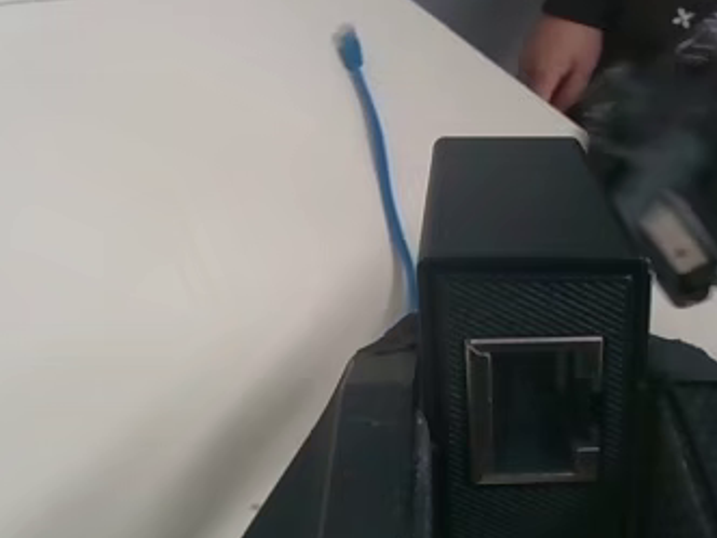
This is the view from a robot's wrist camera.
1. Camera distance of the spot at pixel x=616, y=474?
8cm
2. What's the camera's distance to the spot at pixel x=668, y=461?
7cm
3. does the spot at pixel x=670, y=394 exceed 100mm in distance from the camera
no
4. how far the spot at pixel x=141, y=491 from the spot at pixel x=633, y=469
22cm
